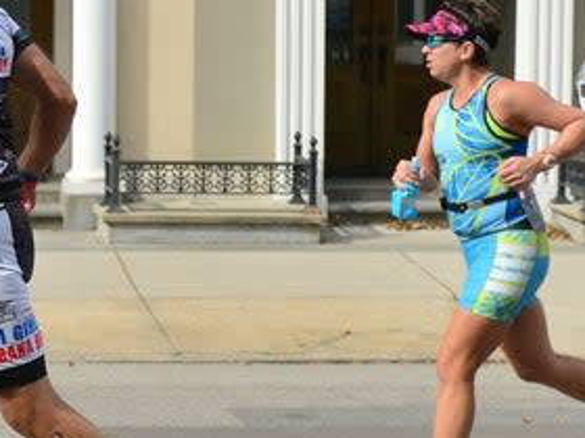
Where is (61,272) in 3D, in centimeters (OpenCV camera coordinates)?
(-145, 33, 1508)

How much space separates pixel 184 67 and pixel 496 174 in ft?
31.1

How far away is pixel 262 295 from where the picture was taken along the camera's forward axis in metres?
14.3

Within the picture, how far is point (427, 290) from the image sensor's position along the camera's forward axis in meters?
14.7

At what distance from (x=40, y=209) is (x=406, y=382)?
6.20 metres

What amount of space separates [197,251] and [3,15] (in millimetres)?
9714

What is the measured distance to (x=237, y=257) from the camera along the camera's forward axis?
15.9 meters

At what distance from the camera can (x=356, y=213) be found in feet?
58.6

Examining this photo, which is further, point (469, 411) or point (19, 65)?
point (469, 411)

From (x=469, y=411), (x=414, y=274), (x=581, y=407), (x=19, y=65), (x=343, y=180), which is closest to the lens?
(x=19, y=65)

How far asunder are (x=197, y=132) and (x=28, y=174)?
10.9 m

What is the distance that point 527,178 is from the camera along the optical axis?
8063 millimetres

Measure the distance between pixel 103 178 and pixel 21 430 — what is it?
10.8 meters

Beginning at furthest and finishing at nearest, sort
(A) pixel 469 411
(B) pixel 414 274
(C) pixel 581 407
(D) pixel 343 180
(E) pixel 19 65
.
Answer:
(D) pixel 343 180, (B) pixel 414 274, (C) pixel 581 407, (A) pixel 469 411, (E) pixel 19 65

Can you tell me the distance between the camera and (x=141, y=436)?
9812mm

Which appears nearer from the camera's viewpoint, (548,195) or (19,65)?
(19,65)

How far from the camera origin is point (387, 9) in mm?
19382

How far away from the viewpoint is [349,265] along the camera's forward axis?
15604 mm

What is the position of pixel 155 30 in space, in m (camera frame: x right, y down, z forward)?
(-0.99, -1.37, 17.40)

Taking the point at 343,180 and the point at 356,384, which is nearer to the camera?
the point at 356,384

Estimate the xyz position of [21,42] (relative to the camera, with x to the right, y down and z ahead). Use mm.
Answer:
(-744, -486, 6605)

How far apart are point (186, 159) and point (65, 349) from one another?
5.41 meters

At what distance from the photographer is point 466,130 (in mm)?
8207
